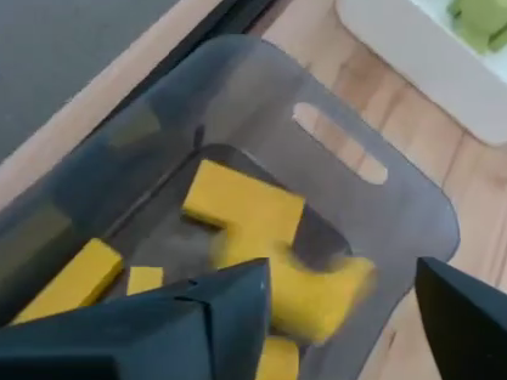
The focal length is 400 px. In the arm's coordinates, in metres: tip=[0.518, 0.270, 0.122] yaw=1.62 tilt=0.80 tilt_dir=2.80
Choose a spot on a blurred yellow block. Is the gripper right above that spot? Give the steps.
Blurred yellow block: pixel (324, 293)
Going straight down, the gripper lands at: (249, 317)
Offset right in the picture ≈ 0.024 m
Offset up in the picture ≈ 0.007 m
Picture right, in the arm's axes = (cos(yaw), sin(yaw)) = (cos(1.62), sin(1.62)) = (-0.049, 0.999)
Picture up, in the arm's axes = (-sin(yaw), cos(yaw)) = (-0.999, -0.049)
Move = offset right × picture right + offset up × picture up = 0.024 × (-0.049, 0.999) + 0.007 × (-0.999, -0.049) = (-0.008, 0.024) m
Goal = tip + move = (0.518, 0.270) + (-0.008, 0.024) = (0.510, 0.294) m
Distance to move = √((-0.008)² + 0.024²) = 0.025 m
Lined up (within 0.02 m)? 0.025 ≥ 0.02, so no
